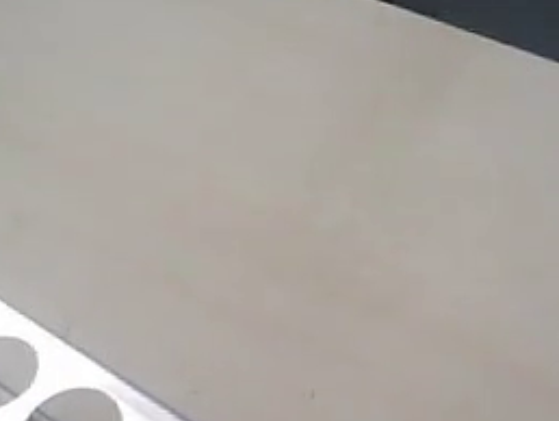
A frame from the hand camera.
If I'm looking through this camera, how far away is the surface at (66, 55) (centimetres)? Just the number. 49.0
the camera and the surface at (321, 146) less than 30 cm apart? no
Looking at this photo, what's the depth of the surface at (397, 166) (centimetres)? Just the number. 41.5
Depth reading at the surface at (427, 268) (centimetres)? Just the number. 37.0
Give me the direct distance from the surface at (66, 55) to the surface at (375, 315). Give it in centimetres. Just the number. 21.3
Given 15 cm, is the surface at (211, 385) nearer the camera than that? no
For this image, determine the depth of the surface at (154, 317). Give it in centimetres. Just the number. 36.0
